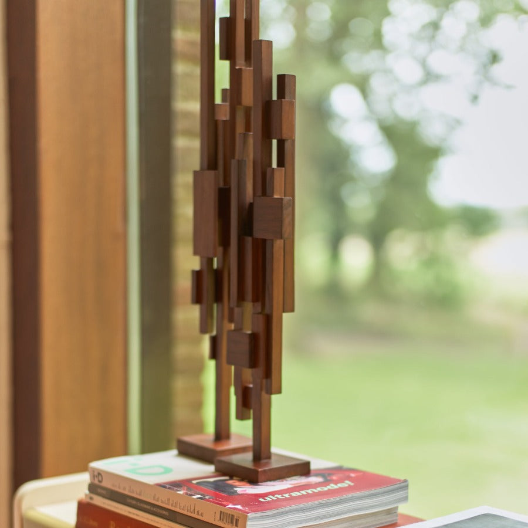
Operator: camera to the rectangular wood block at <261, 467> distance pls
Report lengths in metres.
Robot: around 1.219 metres
